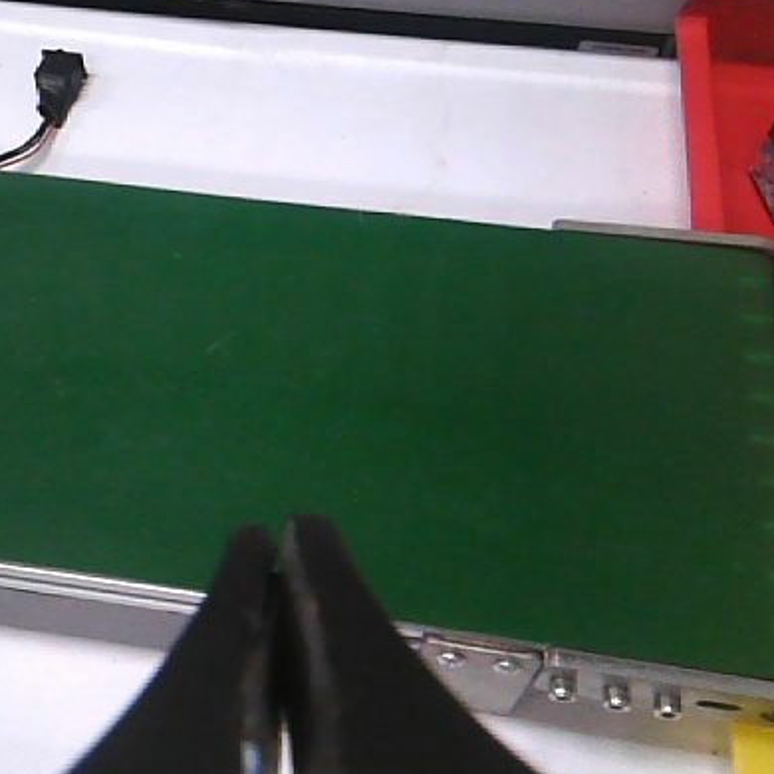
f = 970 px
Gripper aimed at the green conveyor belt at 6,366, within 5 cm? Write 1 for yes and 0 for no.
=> 0
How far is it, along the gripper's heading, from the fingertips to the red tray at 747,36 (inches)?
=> roughly 15.3 in
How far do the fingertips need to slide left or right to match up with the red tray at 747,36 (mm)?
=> right by 218 mm
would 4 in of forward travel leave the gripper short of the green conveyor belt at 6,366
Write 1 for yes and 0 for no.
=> 1
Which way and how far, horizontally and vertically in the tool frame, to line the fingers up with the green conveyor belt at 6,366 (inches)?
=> left by 3.6 in, down by 2.1 in
